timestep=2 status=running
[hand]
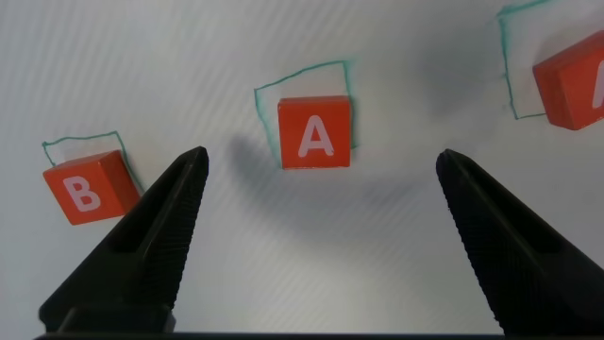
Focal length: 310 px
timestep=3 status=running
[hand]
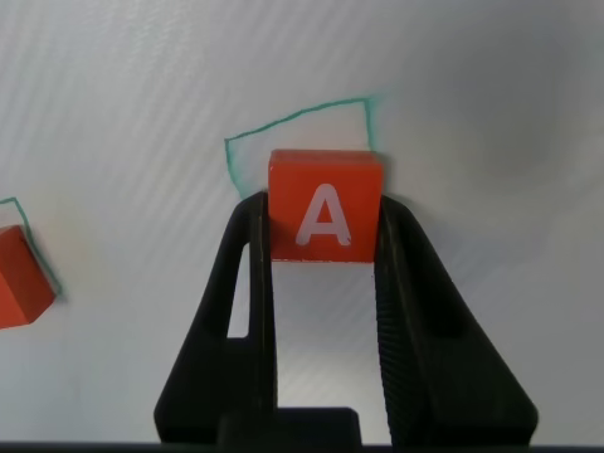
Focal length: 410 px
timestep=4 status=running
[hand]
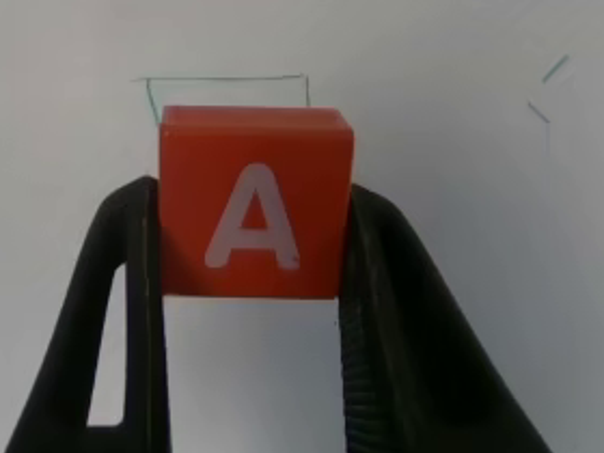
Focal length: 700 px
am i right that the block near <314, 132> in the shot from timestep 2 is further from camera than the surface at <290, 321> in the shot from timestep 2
no
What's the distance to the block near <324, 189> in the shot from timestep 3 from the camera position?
I'd say 0.108 meters.
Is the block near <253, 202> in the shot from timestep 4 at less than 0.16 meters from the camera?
yes
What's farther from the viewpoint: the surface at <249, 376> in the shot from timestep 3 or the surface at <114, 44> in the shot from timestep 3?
My answer is the surface at <114, 44> in the shot from timestep 3.
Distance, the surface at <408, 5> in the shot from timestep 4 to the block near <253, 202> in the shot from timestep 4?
I'd say 0.127 meters.
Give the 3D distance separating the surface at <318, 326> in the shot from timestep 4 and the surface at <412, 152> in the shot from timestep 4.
Estimated: 0.063 meters.
